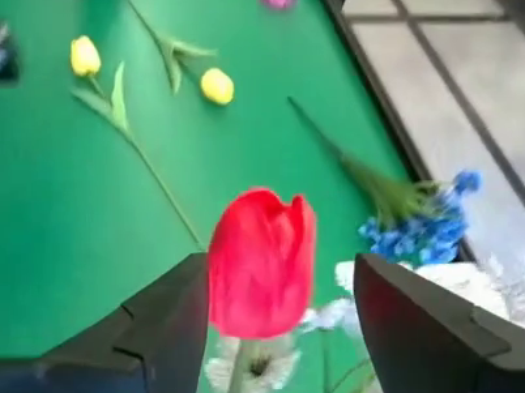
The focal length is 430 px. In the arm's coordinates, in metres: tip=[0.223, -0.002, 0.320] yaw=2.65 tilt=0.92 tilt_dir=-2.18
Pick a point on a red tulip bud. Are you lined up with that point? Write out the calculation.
Red tulip bud: pixel (261, 261)
Going straight down, the gripper lands at: (275, 279)
Error right in the picture ≈ -0.004 m
Error up in the picture ≈ 0.005 m
Picture right, in the arm's axes = (cos(yaw), sin(yaw)) = (cos(2.65), sin(2.65)) = (-0.882, 0.472)
Picture up, in the arm's axes = (-sin(yaw), cos(yaw)) = (-0.472, -0.882)
Move = error right · picture right + error up · picture up = -0.004 · (-0.882, 0.472) + 0.005 · (-0.472, -0.882) = (0.001, -0.006) m
Goal = tip + move = (0.223, -0.002) + (0.001, -0.006) = (0.224, -0.008) m
Distance to move = √(0.001² + (-0.006)²) = 0.006 m
Lined up (within 0.02 m)? 0.006 < 0.02, so yes
